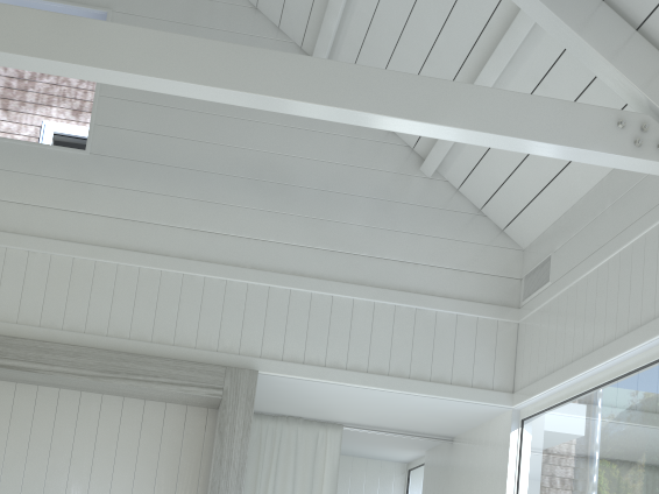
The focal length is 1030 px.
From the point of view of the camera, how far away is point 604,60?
4661 millimetres

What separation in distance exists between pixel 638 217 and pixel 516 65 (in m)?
1.04

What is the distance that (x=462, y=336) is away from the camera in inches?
260

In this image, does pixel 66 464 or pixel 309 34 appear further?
pixel 309 34

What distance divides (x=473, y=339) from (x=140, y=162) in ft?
7.87

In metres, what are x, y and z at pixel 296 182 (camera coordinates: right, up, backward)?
(-0.22, 0.41, -6.74)

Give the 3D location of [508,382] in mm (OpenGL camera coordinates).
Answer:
(1144, -867, -6556)

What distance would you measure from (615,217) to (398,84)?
5.30 feet

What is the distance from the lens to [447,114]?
4456 millimetres

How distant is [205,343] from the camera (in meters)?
6.32

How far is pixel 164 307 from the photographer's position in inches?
250

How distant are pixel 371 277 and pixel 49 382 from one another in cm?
214

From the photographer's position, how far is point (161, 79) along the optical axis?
4.30 metres

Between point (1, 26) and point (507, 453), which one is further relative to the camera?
point (507, 453)

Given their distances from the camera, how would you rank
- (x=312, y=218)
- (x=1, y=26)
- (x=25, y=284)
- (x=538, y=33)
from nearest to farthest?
1. (x=1, y=26)
2. (x=538, y=33)
3. (x=25, y=284)
4. (x=312, y=218)

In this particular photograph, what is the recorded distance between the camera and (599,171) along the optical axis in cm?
569

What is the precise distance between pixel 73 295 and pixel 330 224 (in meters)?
1.68

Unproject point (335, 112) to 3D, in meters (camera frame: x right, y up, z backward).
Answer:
(0.02, 0.55, -4.42)

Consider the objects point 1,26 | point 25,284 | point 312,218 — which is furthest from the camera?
point 312,218

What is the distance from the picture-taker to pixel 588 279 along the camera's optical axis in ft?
18.5

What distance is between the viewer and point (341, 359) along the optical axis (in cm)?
643

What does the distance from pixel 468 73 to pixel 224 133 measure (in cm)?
169

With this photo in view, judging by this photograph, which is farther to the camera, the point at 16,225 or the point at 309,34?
the point at 309,34
